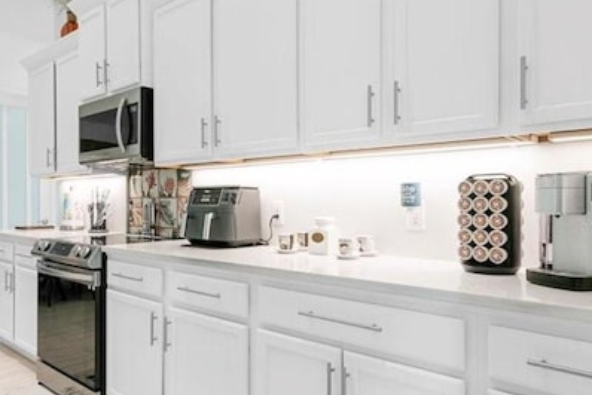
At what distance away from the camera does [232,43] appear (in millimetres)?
2462

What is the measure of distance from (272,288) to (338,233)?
1.82 feet

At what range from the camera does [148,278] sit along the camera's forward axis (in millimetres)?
2302

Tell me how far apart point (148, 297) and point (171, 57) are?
137 cm

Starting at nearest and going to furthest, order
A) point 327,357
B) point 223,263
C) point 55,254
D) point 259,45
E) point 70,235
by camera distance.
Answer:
point 327,357
point 223,263
point 259,45
point 55,254
point 70,235

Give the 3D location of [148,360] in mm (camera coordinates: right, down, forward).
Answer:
(-719, 789, 2310)

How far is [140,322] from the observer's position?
2.34 meters

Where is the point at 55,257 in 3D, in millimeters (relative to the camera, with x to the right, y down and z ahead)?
(-1432, 359, 2797)

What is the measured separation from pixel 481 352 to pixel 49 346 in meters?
2.62

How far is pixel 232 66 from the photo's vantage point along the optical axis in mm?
2466

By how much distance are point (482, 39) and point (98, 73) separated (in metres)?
2.51

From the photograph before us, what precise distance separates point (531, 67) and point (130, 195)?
2860 millimetres

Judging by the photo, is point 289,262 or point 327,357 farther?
point 289,262

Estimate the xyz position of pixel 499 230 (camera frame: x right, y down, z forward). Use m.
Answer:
(0.66, 0.11, 1.69)

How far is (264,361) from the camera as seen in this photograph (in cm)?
184

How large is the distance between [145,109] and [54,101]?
4.92 ft

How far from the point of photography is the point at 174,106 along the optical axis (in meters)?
2.76

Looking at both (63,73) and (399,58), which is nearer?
(399,58)

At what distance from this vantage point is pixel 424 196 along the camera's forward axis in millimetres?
2150

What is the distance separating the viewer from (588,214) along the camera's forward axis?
1454mm

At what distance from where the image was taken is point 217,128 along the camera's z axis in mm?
2547

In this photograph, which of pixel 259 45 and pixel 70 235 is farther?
pixel 70 235

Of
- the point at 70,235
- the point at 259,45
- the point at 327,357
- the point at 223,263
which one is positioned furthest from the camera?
the point at 70,235
